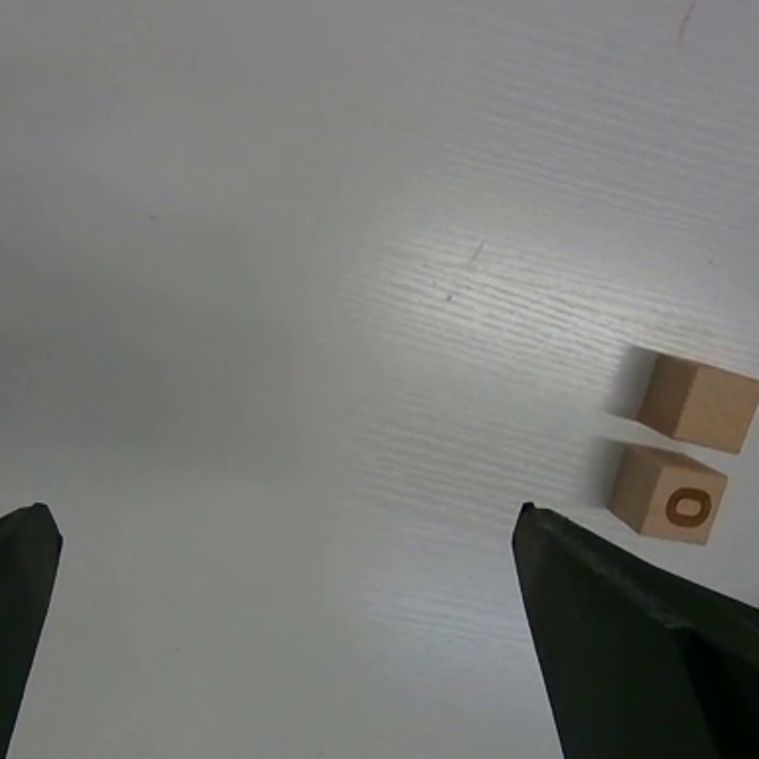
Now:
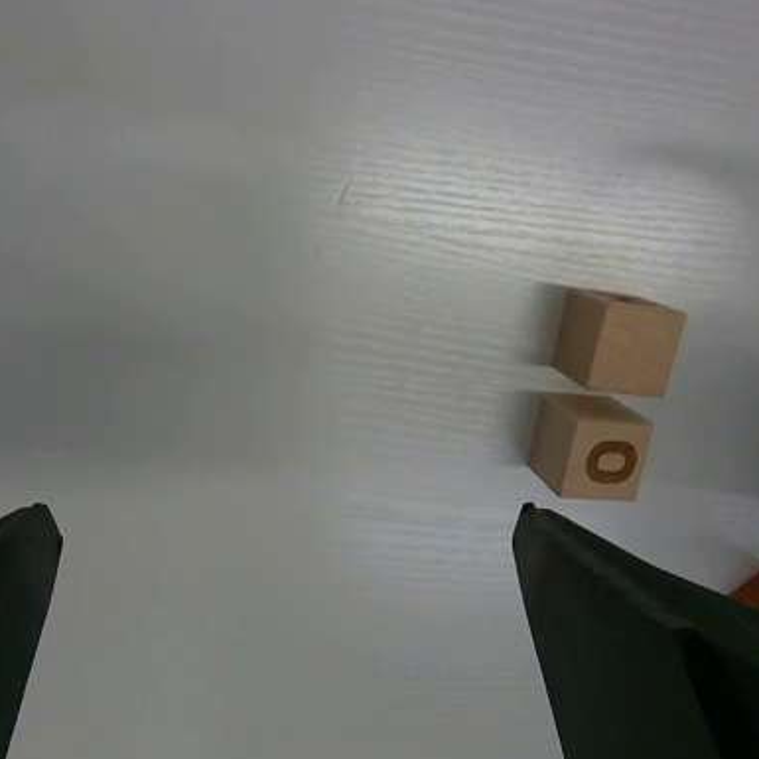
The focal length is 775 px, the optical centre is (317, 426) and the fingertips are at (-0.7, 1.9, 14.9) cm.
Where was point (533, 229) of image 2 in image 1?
[632, 299]
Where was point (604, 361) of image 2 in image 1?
[691, 415]
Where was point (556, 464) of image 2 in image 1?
[638, 505]
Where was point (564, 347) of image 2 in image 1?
[651, 404]
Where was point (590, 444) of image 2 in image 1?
[671, 489]
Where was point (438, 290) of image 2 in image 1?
[546, 343]
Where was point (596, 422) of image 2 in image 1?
[677, 470]
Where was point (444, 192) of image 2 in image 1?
[561, 259]
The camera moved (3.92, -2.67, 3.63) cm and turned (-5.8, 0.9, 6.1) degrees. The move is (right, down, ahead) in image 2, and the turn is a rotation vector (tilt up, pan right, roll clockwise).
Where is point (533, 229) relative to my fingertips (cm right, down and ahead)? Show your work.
In image 1: (632, 299)
Lens distortion: small
With the camera's turn undone = (632, 299) rotated by (5.8, -0.9, -6.1) degrees = (606, 185)
Disparity in x = 606 − 533 = 73 px
Pixels from centre = 606 − 317 = 289 px
Depth = (focal length × move right − pixels from centre × move ahead) ÷ disparity = (775 × 3.92 − 289 × 3.63) ÷ 73 = (3038 − 1049.07) ÷ 73 = 1988.93 ÷ 73 = 27.2 cm
Right of the camera = (x − centre x) × depth ÷ focal length = (533 − 317) × 27.2 ÷ 775 = 7.6 cm
Down from the camera = (y − centre y) × depth ÷ focal length = (229 − 426) × 27.2 ÷ 775 = -6.9 cm
From the fingertips = (right, down, depth) − fingertips = (7.6, -6.9, 27.2) − (-0.7, 1.9, 14.9) = (8.3, -8.8, 12.3) cm
Between the fingers? no
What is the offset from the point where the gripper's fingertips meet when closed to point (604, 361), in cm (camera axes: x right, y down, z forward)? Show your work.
In image 1: (691, 415)
Lens distortion: small
With the camera's turn undone = (691, 415) rotated by (5.8, -0.9, -6.1) degrees = (672, 297)
Disparity in x = 672 − 604 = 68 px
Pixels from centre = 672 − 317 = 355 px
Depth = (focal length × move right − pixels from centre × move ahead) ÷ disparity = (775 × 3.92 − 355 × 3.63) ÷ 68 = (3038 − 1288.65) ÷ 68 = 1749.35 ÷ 68 = 25.7 cm
Right of the camera = (x − centre x) × depth ÷ focal length = (604 − 317) × 25.7 ÷ 775 = 9.5 cm
Down from the camera = (y − centre y) × depth ÷ focal length = (361 − 426) × 25.7 ÷ 775 = -2.2 cm
From the fingertips = (right, down, depth) − fingertips = (9.5, -2.2, 25.7) − (-0.7, 1.9, 14.9) = (10.2, -4.1, 10.8) cm
Between the fingers? no
